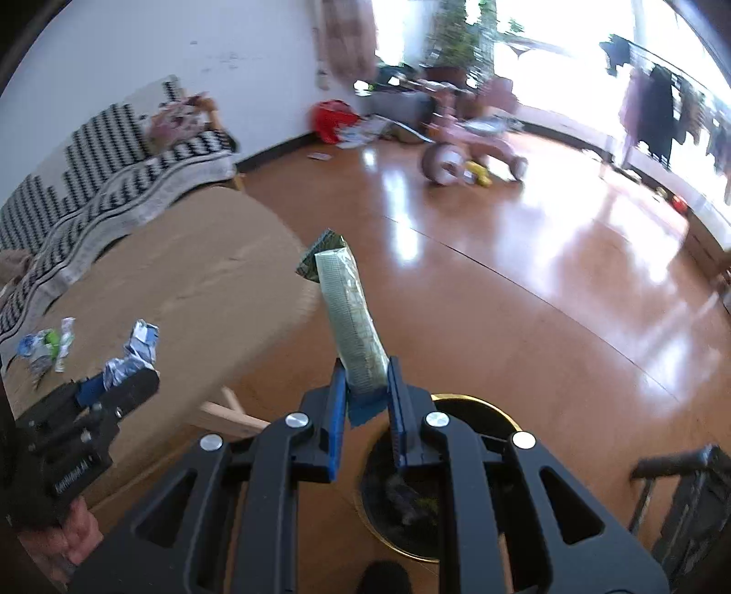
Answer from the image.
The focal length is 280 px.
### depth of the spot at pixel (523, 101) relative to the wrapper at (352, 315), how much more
The spot at pixel (523, 101) is 185.7 centimetres farther back.

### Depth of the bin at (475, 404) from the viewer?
Close to 36.0 centimetres.

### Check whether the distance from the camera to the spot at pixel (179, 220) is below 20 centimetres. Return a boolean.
false

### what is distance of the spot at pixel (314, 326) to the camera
About 80.1 centimetres.

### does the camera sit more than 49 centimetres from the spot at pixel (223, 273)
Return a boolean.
false

